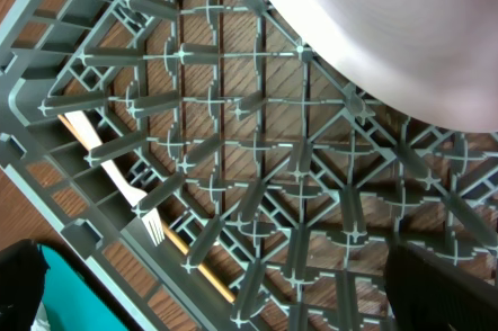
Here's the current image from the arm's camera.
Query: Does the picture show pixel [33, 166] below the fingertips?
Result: no
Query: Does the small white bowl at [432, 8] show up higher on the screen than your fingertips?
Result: yes
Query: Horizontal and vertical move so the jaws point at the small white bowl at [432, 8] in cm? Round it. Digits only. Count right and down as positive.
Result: [11, -5]
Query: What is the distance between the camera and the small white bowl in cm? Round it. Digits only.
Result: 18
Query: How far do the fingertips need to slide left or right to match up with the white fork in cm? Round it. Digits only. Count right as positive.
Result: -6
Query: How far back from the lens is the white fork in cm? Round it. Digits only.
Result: 33
